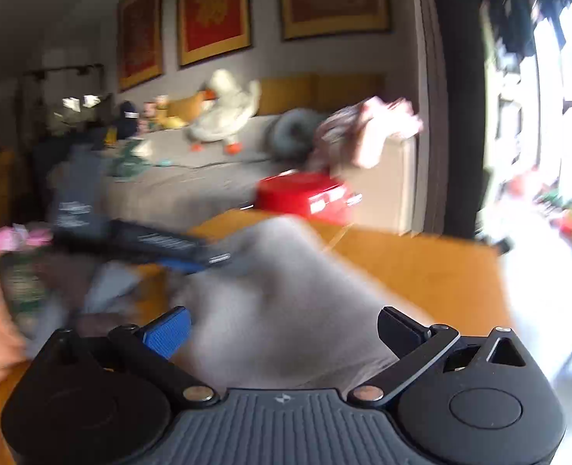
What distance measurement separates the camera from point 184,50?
1907 millimetres

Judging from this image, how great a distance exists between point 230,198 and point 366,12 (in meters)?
1.40

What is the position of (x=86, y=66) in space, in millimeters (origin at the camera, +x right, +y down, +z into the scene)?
(-2132, -1809, 2142)

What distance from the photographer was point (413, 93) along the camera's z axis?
93.6 centimetres

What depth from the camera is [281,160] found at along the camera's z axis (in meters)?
1.55

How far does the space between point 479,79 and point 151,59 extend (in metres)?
2.53

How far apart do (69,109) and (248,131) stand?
2209 millimetres

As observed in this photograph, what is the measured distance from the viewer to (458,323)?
0.839 feet

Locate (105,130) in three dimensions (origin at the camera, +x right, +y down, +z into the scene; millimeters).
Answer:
(-1806, -1036, 2351)

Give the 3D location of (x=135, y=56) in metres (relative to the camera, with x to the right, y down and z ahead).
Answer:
(-1.438, -1.712, 2.120)

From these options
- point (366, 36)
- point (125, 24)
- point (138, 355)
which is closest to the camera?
point (138, 355)

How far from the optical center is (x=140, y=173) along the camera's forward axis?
176.1 cm

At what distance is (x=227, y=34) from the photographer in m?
1.72

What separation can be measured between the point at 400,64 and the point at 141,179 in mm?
1710

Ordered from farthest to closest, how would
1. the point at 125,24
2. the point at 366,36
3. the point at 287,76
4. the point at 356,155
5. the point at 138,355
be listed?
the point at 125,24 → the point at 287,76 → the point at 366,36 → the point at 356,155 → the point at 138,355

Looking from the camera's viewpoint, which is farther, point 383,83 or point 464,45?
point 383,83

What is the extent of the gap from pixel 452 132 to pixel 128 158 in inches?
82.60

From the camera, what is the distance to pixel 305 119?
57.02 inches

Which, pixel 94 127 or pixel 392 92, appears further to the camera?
pixel 94 127

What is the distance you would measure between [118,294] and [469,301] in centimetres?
37.5

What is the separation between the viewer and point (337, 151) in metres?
0.90

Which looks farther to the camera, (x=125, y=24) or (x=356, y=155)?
(x=125, y=24)

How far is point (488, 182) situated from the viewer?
1379 mm
